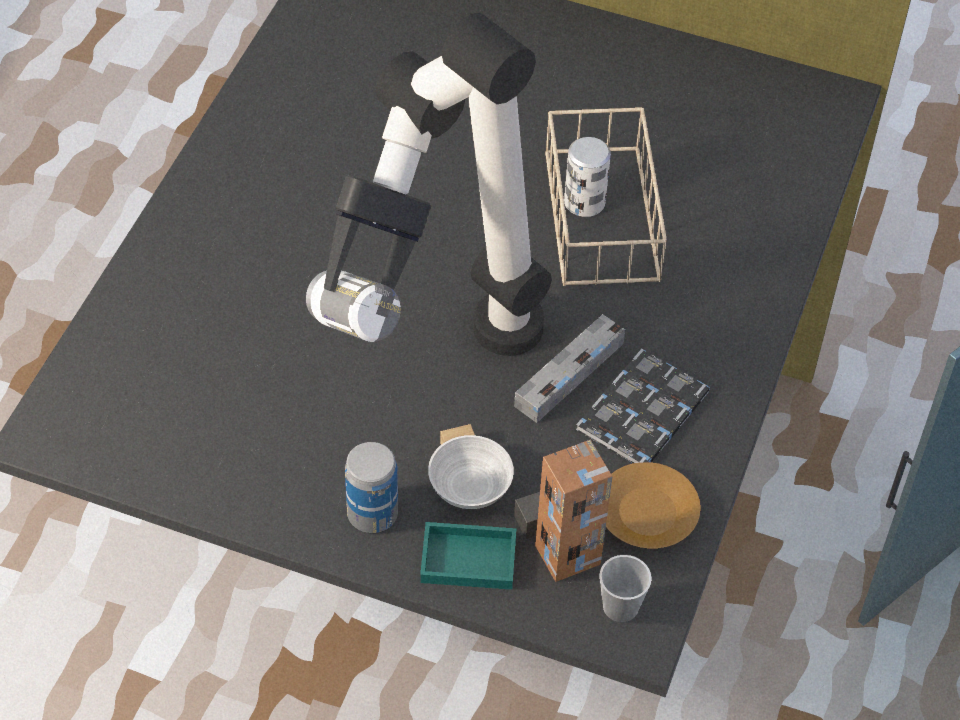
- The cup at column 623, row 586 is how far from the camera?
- about 2.77 metres
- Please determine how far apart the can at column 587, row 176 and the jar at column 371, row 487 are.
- about 0.68 metres
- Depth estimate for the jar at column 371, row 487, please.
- about 2.74 metres
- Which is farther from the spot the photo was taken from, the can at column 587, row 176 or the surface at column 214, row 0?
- the surface at column 214, row 0
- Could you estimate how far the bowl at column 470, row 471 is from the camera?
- about 2.90 metres
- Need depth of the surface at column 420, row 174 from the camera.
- about 3.25 metres
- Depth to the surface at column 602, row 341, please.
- about 3.01 metres
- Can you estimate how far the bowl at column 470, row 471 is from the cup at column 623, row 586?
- about 0.29 metres
